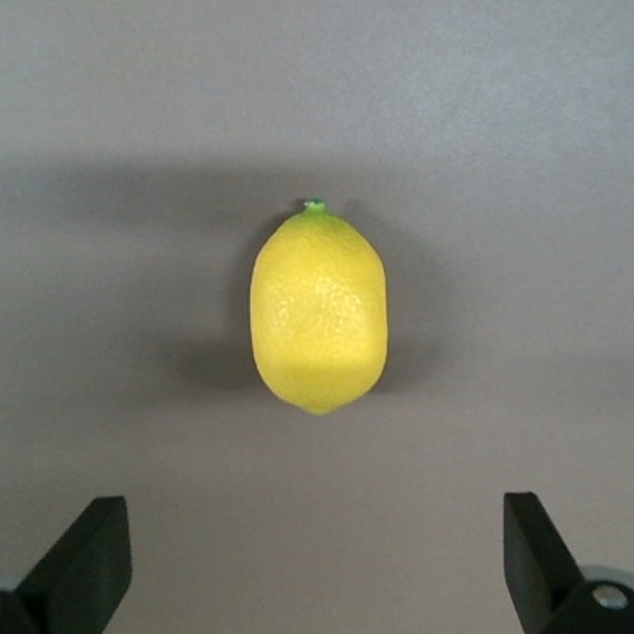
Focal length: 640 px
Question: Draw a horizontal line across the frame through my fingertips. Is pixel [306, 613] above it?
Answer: no

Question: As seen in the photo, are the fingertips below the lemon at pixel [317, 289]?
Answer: yes

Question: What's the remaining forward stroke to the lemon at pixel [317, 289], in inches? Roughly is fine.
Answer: 4 inches

